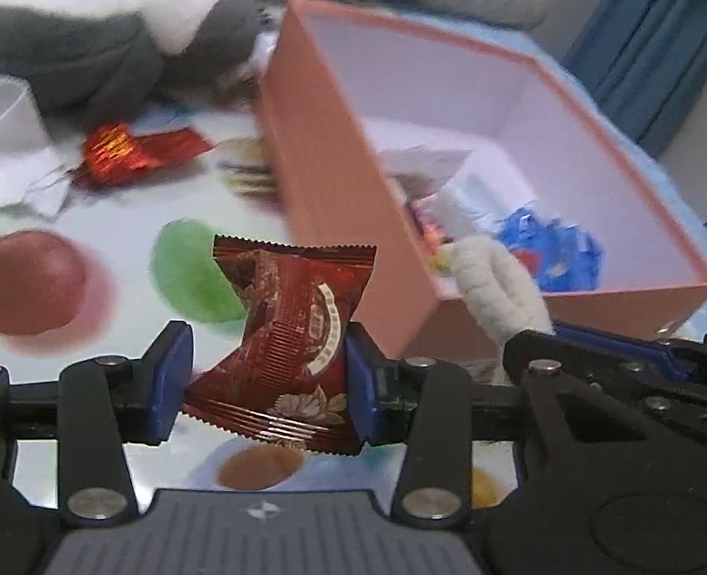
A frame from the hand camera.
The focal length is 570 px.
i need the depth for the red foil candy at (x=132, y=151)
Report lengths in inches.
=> 15.3 in
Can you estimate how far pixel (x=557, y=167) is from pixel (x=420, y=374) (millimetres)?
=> 523 mm
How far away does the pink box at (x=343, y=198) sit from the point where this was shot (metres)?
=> 0.352 m
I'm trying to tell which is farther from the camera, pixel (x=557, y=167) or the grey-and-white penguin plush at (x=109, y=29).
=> pixel (x=557, y=167)
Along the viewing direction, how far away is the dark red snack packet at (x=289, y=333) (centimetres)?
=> 14.6 cm
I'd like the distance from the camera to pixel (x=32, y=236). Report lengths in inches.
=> 13.0 in
